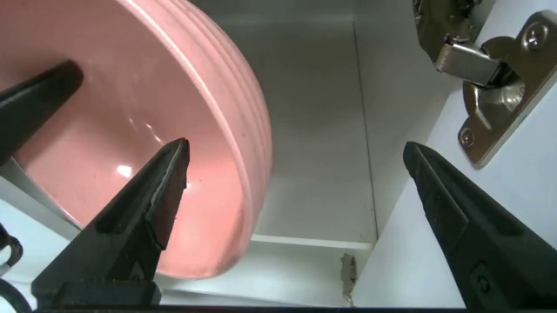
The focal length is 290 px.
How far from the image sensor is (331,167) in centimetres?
39.1

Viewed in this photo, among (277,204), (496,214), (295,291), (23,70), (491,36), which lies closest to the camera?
(496,214)

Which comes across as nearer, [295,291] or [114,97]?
[114,97]

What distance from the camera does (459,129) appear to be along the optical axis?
0.468ft

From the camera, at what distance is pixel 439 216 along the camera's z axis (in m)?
0.099

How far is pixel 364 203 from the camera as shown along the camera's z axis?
1.140ft

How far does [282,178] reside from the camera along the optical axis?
385 millimetres

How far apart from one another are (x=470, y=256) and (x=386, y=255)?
21.2 cm

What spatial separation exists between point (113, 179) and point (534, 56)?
219mm

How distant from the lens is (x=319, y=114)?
18.44 inches

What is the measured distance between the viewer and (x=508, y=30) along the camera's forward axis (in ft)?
0.352

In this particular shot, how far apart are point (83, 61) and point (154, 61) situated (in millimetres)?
51

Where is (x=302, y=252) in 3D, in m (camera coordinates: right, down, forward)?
(0.057, 0.207, 0.609)

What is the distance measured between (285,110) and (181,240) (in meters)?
0.341

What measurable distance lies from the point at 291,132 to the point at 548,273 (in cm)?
38.7

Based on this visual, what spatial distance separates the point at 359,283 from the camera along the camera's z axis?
1.311ft

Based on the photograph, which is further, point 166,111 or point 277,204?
point 277,204

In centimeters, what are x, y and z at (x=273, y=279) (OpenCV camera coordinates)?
(-0.5, 25.3, 58.2)

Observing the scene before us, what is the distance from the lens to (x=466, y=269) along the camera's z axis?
0.085 m

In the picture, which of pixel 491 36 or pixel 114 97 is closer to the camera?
pixel 491 36

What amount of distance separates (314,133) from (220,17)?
0.408 meters

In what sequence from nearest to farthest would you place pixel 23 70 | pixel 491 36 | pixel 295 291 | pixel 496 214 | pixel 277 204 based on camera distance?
pixel 496 214, pixel 491 36, pixel 23 70, pixel 277 204, pixel 295 291

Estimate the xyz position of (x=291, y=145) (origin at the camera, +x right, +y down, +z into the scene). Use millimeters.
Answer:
(24, -16, 426)
